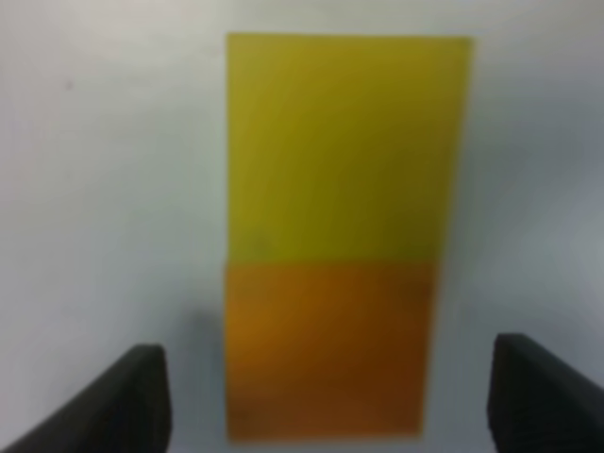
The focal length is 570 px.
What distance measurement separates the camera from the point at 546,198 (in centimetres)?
15.0

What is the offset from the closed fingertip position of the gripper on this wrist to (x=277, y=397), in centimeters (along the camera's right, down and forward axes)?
(-0.9, 1.3, 2.5)

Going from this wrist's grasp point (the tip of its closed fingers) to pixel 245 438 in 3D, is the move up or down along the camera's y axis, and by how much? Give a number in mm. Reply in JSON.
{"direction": "down", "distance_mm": 26}

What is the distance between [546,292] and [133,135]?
11.4 centimetres

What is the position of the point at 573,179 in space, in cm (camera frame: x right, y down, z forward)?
(6.9, -1.2, 14.9)

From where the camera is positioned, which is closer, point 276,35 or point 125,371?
point 125,371

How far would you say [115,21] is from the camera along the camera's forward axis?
0.127 m

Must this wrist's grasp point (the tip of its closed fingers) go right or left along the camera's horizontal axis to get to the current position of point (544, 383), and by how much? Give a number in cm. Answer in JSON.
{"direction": "right", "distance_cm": 3.7}

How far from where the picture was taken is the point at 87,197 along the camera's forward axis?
0.453ft

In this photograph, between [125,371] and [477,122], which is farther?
[477,122]

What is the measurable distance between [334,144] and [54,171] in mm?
66

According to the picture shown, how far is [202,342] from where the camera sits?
0.493 ft

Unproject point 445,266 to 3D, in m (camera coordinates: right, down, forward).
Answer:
(0.037, 0.010, 0.151)

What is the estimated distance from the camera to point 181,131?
0.135m

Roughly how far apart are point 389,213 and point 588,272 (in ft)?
0.192

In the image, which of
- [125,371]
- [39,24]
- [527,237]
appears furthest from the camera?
[527,237]

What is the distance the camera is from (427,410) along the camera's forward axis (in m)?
0.162

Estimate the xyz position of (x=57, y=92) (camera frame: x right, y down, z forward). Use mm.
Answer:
(-55, -30, 130)

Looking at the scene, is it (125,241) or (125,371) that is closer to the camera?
(125,371)

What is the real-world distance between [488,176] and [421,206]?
1.9 cm

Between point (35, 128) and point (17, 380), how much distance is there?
0.065 m

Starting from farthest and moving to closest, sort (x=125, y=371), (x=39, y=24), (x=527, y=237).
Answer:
(x=527, y=237) → (x=39, y=24) → (x=125, y=371)

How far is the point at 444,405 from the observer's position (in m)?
0.162

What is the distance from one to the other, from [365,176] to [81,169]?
2.65 inches

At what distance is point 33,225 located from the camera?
0.455 ft

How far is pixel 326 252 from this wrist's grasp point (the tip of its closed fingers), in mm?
32

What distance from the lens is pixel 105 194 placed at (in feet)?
0.454
